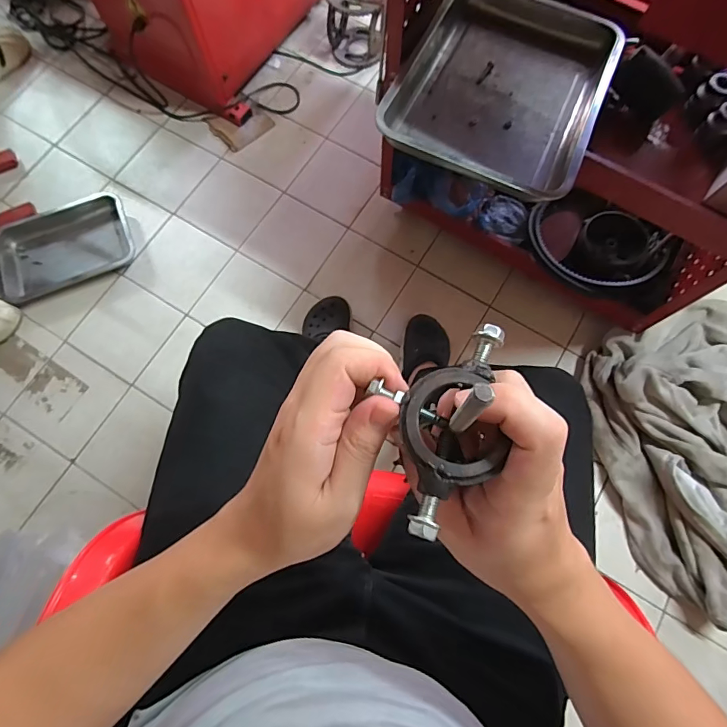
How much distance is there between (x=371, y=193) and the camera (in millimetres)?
1087

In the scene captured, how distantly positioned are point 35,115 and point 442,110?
1.098 m

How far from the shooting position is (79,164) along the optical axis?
3.583 feet

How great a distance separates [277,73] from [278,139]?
0.200 m

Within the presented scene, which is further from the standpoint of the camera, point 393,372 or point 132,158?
point 132,158

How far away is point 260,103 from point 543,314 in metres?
0.898

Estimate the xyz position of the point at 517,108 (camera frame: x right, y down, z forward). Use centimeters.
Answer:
(23.8, -39.6, 67.5)

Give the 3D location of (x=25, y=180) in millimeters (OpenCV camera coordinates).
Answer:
(-842, -456, 1090)

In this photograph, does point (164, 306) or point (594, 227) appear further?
point (164, 306)

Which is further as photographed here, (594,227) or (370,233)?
(370,233)

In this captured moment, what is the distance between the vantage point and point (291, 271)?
1039 millimetres

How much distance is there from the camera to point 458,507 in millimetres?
209

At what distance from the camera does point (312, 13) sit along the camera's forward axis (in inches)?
46.80

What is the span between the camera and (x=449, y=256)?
3.421 feet

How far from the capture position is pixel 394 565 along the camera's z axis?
469 mm

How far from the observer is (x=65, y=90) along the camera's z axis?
1141 mm

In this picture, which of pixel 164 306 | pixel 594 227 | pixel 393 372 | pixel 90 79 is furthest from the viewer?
pixel 90 79

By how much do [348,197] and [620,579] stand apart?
3.431 feet

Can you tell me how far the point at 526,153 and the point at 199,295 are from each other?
751mm

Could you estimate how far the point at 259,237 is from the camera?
106.5cm

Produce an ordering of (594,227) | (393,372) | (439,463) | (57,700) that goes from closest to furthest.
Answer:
1. (439,463)
2. (393,372)
3. (57,700)
4. (594,227)

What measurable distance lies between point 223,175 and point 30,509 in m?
0.864

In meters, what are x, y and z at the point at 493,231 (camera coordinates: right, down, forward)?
(0.283, -0.287, 0.950)
